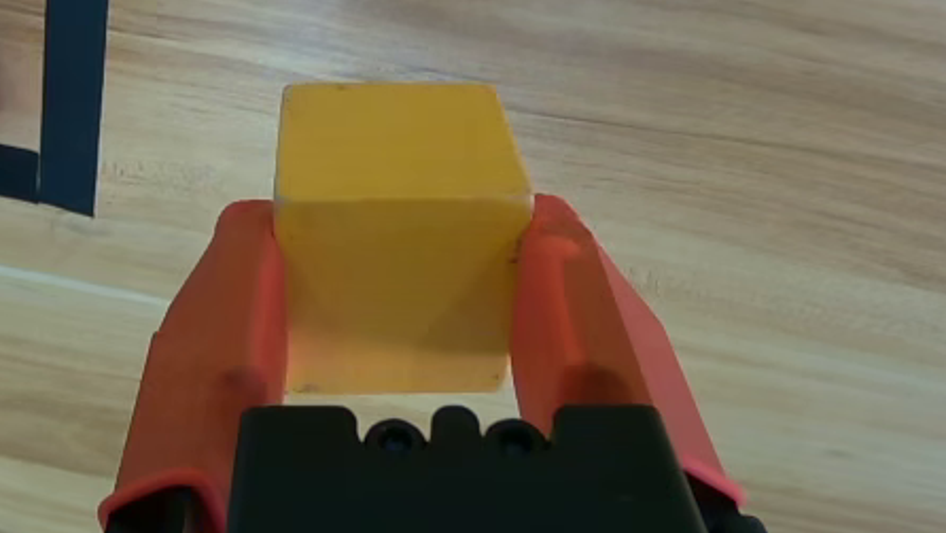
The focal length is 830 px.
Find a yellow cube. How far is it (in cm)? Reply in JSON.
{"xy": [406, 202], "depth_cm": 12.4}
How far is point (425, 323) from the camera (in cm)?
13.7
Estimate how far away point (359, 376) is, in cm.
14.5
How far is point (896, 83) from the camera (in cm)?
25.0
